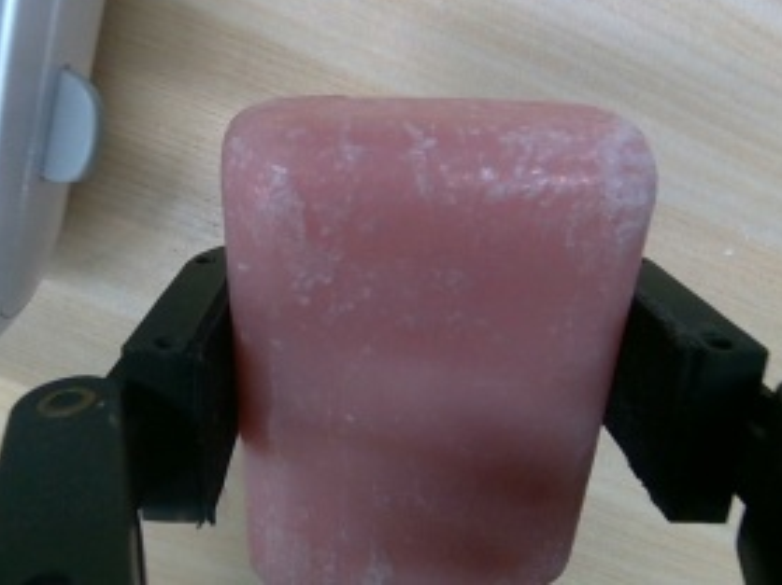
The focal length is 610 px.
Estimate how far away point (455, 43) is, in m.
0.140
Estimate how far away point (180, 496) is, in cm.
7.6
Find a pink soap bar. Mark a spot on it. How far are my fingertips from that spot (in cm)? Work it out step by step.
Where the fingertips would meet: at (408, 295), depth: about 11.2 cm
Pink soap bar: at (438, 219), depth: about 6.9 cm
Ahead = object depth - fingertip depth = 6.9 - 11.2 = -4.3 cm
Right of the fingertips: about 0.0 cm
Down from the fingertips: about -1.2 cm
Straight-line distance = sqrt(ahead^2 + right^2 + down^2) = sqrt((-4.3)^2 + 0.0^2 + (-1.2)^2) = 4.5 cm
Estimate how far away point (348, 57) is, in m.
0.143
